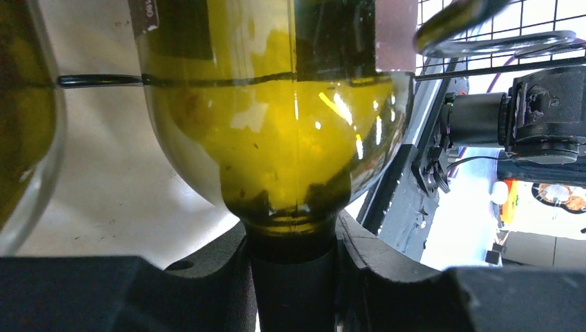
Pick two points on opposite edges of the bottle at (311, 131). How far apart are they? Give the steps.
Actual span ≈ 6.8 cm
Endpoints: (155, 131), (403, 131)
Span in the image = 403 - 155 = 248 px
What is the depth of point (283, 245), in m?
0.09
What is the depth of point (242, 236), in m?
0.10
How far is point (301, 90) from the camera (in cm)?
6.5
